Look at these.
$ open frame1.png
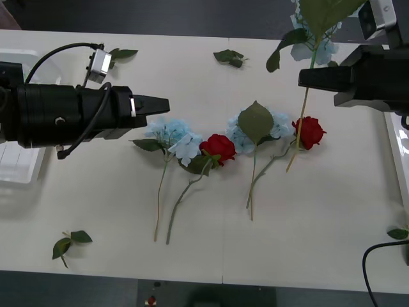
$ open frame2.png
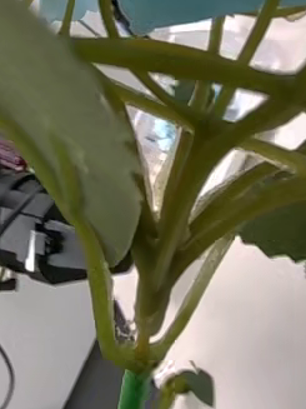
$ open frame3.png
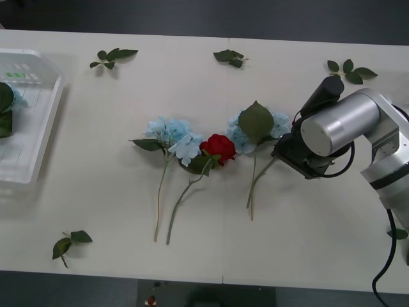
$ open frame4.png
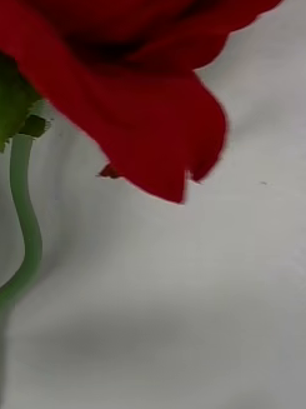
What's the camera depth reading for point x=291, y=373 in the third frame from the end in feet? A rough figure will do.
It's 2 feet away.
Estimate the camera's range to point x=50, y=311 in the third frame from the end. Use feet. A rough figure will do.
It's about 9 feet away.
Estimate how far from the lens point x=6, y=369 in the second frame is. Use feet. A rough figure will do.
Point x=6, y=369 in the second frame sits about 9 feet away.
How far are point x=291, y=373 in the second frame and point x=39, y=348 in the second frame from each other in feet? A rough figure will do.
It's about 8 feet.
